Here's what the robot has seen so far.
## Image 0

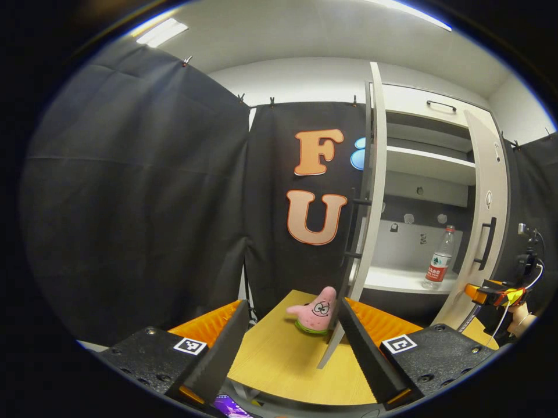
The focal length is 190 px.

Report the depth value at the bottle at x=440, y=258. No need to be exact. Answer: approx. 14 inches
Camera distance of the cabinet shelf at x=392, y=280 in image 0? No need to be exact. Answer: approx. 19 inches
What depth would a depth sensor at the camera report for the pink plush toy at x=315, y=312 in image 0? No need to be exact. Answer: approx. 22 inches
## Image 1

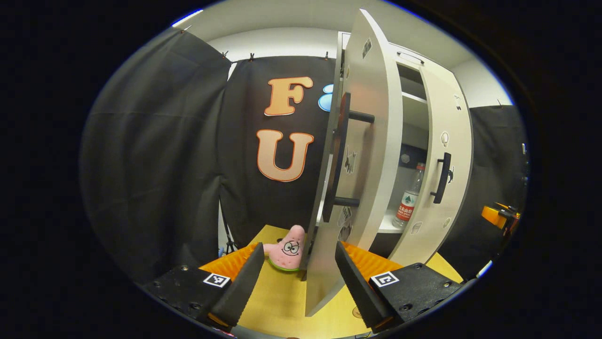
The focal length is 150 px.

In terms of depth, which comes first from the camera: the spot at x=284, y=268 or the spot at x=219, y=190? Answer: the spot at x=284, y=268
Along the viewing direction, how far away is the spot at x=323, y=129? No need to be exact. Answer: approx. 30 inches
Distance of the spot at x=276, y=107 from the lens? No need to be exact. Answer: approx. 32 inches
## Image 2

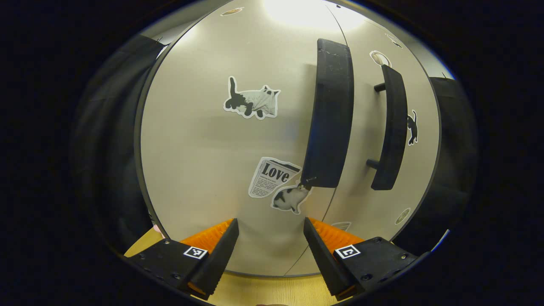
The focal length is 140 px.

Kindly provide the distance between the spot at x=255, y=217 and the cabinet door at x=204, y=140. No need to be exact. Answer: approx. 4 inches
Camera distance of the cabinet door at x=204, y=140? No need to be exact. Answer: approx. 5 inches
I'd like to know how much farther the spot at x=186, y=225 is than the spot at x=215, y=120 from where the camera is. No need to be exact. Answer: approx. 1 inch
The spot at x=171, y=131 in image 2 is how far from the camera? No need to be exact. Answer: approx. 5 inches
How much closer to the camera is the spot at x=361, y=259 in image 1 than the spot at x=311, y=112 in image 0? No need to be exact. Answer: 37 inches
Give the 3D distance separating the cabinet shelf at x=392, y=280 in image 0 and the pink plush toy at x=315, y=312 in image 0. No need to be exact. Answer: approx. 12 inches
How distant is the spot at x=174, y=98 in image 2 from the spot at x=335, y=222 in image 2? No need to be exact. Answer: approx. 10 inches
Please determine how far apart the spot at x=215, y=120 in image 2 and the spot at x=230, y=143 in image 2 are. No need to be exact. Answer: approx. 1 inch
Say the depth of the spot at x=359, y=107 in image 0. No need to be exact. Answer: approx. 36 inches
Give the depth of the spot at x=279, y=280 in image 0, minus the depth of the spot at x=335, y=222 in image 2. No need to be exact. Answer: 36 inches
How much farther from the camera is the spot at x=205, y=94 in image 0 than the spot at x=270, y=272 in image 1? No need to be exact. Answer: 11 inches
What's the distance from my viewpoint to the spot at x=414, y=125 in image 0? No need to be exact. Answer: approx. 19 inches
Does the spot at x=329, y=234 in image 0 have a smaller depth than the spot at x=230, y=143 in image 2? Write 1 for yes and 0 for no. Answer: 0
